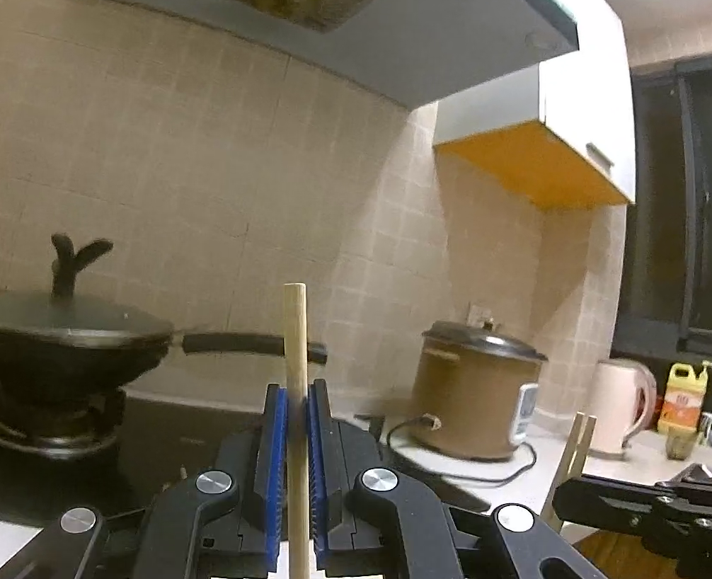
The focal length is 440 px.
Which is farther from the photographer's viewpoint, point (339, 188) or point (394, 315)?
point (394, 315)

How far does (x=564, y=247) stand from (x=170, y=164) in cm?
116.2

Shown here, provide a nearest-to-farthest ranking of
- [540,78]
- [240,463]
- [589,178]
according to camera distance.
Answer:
[240,463] < [540,78] < [589,178]

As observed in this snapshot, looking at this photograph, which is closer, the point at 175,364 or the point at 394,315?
the point at 175,364

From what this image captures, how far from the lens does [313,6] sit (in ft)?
2.191

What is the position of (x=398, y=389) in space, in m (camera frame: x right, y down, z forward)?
(0.112, 0.253, 1.088)

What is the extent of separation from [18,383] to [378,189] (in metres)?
0.844

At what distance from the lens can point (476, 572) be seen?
6.7 centimetres

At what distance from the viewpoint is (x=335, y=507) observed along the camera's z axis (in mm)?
78

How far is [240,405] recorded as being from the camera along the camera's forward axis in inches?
31.59

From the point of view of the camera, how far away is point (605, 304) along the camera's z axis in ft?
4.184

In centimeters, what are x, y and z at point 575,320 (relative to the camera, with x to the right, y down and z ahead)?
(67.4, 9.4, 120.8)

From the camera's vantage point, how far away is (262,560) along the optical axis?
0.221 feet

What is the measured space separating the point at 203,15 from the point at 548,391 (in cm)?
136.1

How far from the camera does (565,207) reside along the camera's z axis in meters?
1.286

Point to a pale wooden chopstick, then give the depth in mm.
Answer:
(297, 458), 116 mm

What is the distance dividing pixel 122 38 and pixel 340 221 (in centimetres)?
61.8

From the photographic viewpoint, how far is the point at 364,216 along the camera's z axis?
0.997 m
